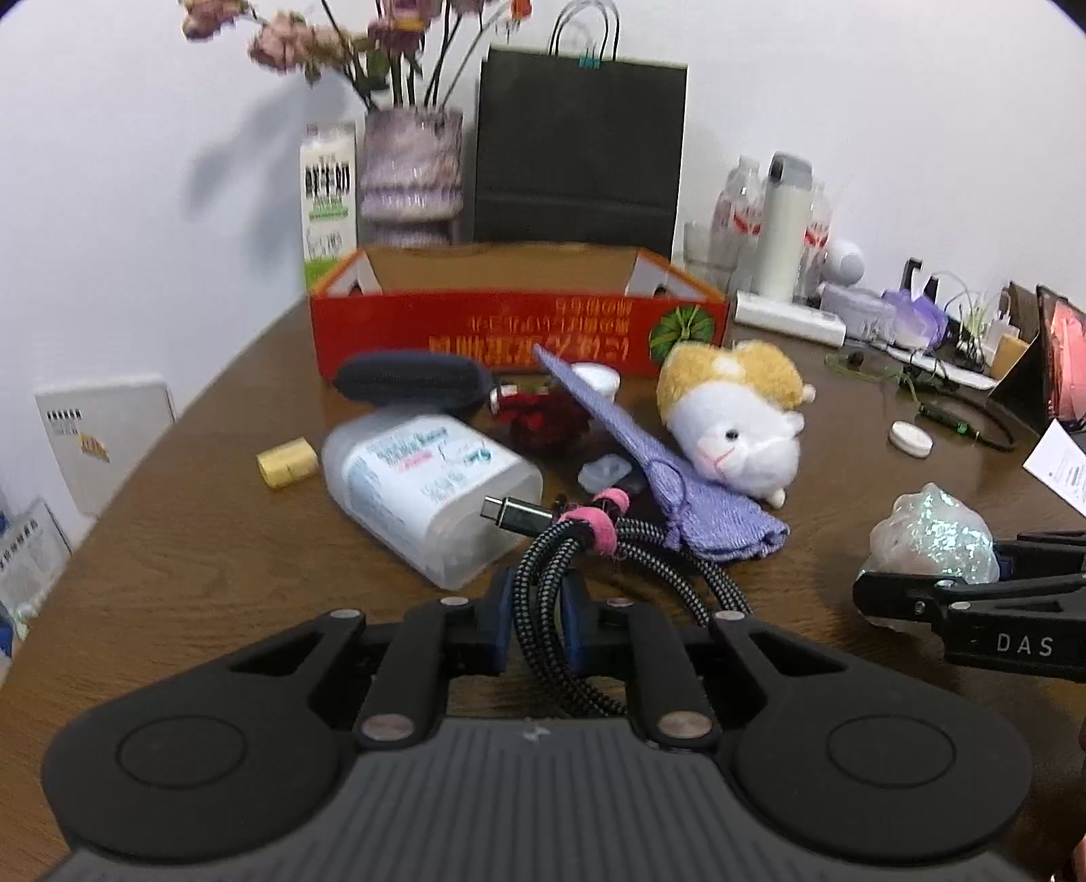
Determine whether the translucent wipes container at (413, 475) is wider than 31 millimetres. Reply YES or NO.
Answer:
YES
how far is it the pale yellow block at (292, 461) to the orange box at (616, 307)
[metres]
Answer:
Best guess: 0.252 metres.
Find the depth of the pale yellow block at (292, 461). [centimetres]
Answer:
About 26.0 centimetres from the camera.
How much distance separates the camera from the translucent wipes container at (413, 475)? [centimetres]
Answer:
Roughly 20.0 centimetres from the viewpoint.
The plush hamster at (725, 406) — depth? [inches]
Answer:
That's 10.4 inches.
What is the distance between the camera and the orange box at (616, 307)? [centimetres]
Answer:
Its depth is about 37.0 centimetres.
